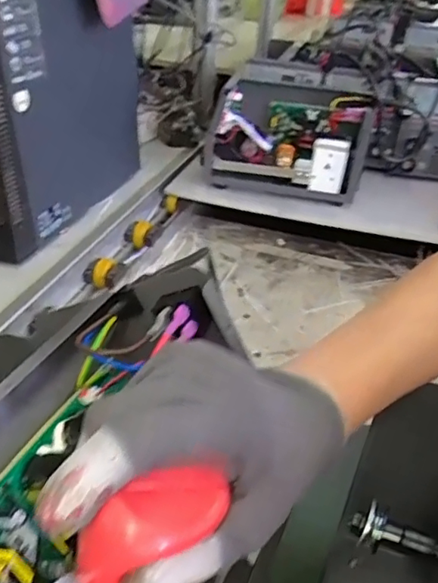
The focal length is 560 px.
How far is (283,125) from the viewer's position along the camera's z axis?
109.2 cm

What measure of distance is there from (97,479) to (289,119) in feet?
3.286

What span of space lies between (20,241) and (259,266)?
1.360ft

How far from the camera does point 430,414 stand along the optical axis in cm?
33.4

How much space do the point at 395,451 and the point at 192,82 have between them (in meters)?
1.158

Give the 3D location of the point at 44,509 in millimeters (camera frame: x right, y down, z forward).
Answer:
(-56, 69, 169)

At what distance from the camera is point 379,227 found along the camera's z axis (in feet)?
3.363

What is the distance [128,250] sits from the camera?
97.9 cm

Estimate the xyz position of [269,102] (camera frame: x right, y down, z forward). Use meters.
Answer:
(0.093, -0.347, 1.101)

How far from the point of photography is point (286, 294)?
3.077 feet

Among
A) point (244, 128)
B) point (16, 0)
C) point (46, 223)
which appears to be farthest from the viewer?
point (244, 128)

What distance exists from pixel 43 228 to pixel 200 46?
55.0 cm

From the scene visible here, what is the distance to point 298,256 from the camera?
41.58 inches

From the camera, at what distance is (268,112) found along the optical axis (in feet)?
3.690

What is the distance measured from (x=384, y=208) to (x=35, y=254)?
0.650 m

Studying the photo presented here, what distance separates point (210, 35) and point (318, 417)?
3.601 feet

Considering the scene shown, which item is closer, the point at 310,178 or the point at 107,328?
the point at 107,328

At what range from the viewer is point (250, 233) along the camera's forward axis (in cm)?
112.7

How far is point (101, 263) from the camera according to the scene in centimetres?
87.3

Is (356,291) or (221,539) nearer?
(221,539)

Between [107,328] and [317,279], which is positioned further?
[317,279]

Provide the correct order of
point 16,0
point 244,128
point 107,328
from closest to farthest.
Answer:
1. point 107,328
2. point 16,0
3. point 244,128

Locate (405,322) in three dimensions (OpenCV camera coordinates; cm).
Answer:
(9.6, 1.7, 29.4)
